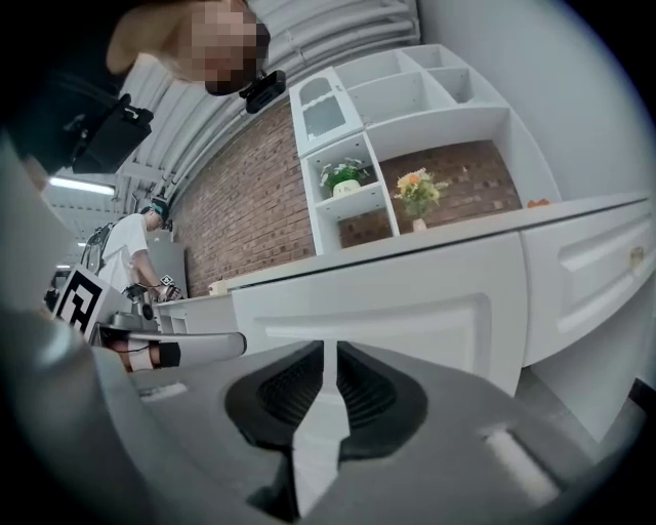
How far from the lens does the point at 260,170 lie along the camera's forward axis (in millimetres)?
1141

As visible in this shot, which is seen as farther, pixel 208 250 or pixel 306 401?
pixel 208 250

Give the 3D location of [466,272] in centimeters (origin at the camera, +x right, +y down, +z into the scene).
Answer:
(12.1, 0.8, 10.9)

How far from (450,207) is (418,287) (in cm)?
79.5

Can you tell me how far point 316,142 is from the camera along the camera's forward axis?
56.0 centimetres

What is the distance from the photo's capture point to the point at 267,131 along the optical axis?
114.8cm

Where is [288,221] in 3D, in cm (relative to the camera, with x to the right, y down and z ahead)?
(-27.3, -27.9, 101.7)

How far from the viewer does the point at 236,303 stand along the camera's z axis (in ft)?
0.744

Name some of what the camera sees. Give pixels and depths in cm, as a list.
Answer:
- white panelled desk drawer [410, 308]: 13.1 cm

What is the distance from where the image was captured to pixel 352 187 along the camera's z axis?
564 millimetres

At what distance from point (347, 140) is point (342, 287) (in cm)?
64.0

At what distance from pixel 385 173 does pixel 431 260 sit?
0.830 m

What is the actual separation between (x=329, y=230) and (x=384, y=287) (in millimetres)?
557

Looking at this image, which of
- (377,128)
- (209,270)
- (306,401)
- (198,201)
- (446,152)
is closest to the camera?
(306,401)

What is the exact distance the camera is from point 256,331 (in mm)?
212

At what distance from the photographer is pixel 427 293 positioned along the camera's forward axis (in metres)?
0.124

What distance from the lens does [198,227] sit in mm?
1577

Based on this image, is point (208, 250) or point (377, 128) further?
point (208, 250)
